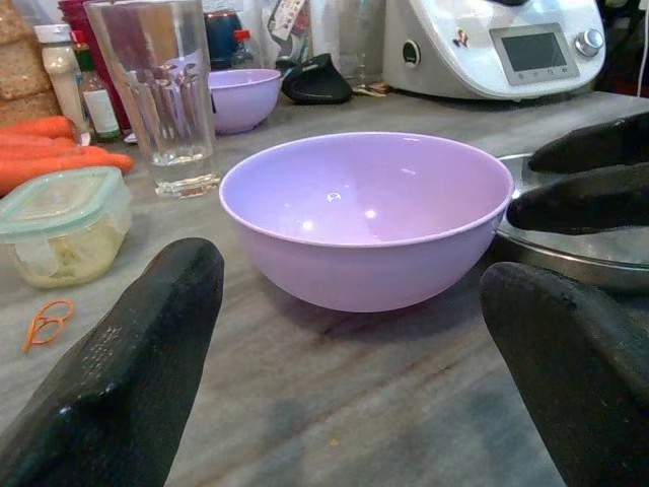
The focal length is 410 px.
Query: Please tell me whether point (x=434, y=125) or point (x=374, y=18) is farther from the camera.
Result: point (x=374, y=18)
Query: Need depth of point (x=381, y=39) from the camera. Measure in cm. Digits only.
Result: 69.0
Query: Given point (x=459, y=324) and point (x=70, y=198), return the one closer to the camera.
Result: point (x=459, y=324)
